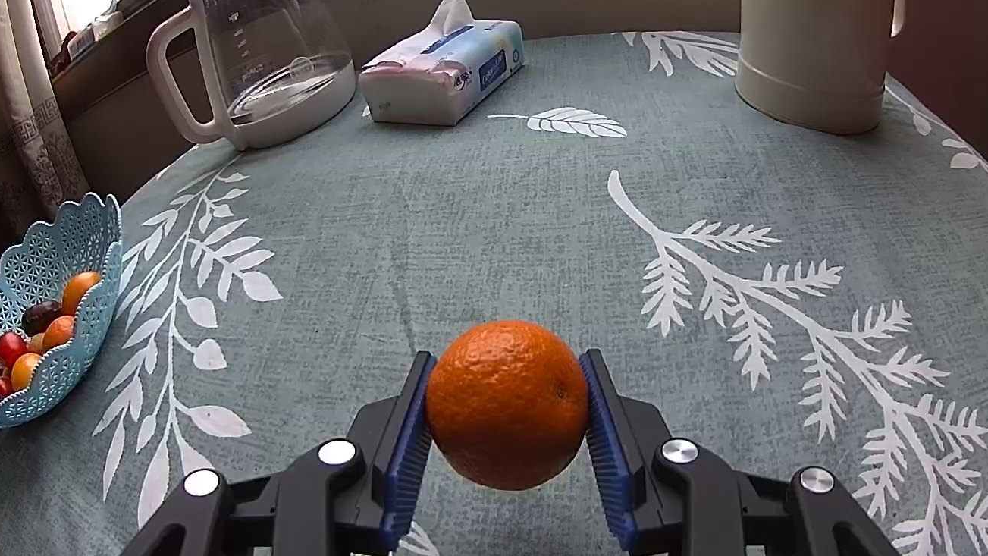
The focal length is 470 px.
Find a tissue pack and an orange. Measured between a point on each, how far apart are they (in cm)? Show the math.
Tissue pack: at (421, 80), depth ≈ 33.4 cm
Orange: at (506, 402), depth ≈ 9.1 cm
Gap in the image plane ≈ 16.8 cm
Depth gap = 33.4 - 9.1 = 24.3 cm
Total distance = sqrt(gap in the image plane^2 + depth gap^2) = sqrt(16.8^2 + 24.3^2) = 29.5 cm
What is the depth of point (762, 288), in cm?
17.6
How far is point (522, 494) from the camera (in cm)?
13.3
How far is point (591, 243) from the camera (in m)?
0.22
